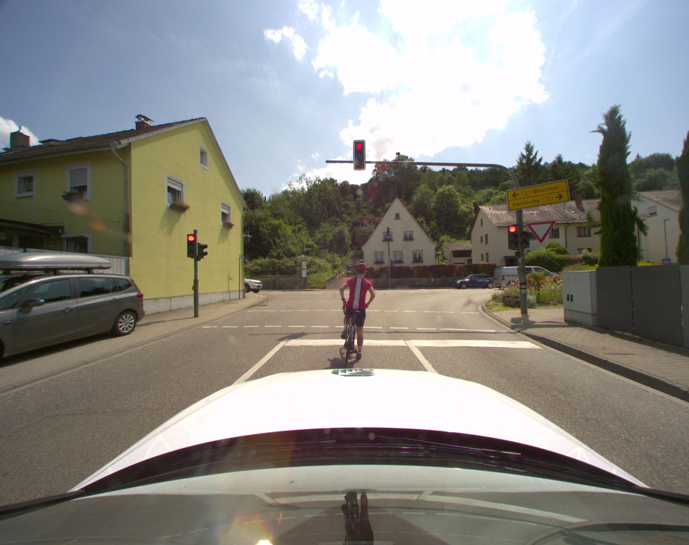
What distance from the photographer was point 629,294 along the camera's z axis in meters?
5.39

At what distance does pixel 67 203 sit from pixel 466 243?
55.7 meters

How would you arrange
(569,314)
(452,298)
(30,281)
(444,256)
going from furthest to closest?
(444,256), (452,298), (569,314), (30,281)

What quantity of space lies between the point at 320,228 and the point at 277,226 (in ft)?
68.9

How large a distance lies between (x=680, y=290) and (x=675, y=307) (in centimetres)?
32

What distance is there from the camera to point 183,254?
11893 mm

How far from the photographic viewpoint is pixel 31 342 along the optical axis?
4857mm

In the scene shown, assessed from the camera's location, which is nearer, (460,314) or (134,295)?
(134,295)

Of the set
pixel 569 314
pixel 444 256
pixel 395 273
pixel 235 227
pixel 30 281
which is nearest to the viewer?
pixel 30 281

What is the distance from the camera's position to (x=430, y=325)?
7.36 meters

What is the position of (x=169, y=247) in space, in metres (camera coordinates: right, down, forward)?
(-7.75, -1.01, 11.12)

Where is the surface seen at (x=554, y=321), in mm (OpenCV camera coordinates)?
(5688, 1391, 7160)

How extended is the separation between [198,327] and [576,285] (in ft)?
35.7

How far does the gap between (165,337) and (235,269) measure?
10.1 meters

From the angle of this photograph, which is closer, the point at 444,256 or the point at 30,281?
the point at 30,281

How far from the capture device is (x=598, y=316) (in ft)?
20.3

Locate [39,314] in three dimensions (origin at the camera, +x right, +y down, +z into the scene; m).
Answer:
(-5.96, 0.82, 4.97)

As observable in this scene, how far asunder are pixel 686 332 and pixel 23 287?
39.1 feet

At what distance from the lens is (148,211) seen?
10.1 metres

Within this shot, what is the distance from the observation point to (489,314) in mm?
9168

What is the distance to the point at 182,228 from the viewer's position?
11900 millimetres

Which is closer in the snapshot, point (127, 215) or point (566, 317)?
point (566, 317)

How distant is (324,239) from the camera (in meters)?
54.2
